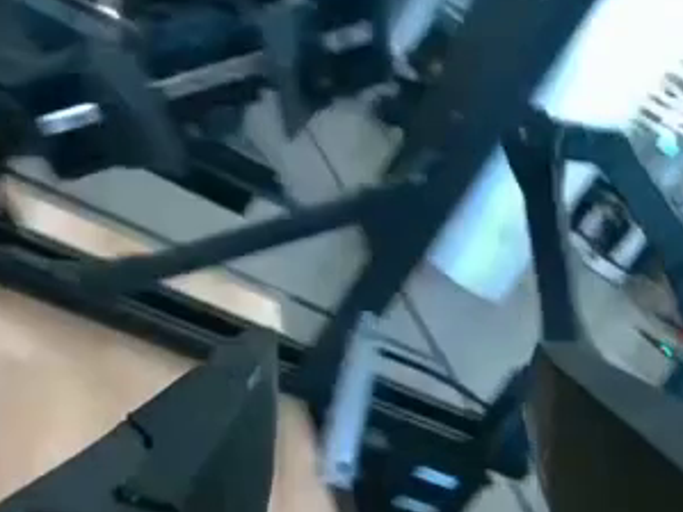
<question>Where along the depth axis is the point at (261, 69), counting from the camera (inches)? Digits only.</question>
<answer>14.9</answer>
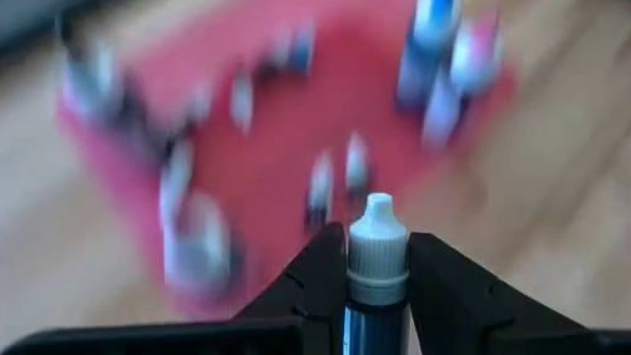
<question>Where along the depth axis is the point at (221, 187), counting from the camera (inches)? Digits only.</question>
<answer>11.7</answer>
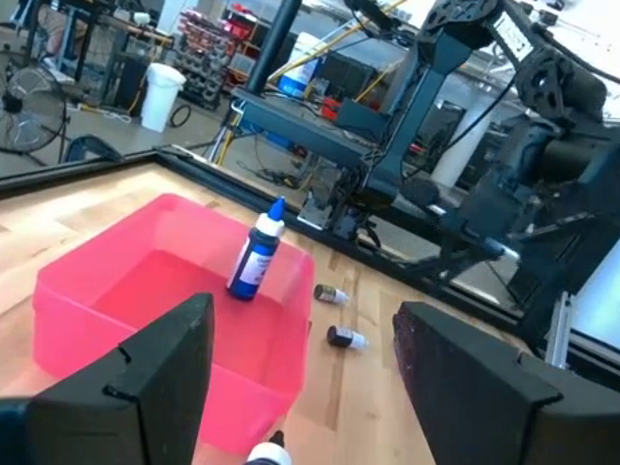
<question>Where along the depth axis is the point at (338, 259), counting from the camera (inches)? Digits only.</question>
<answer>26.2</answer>
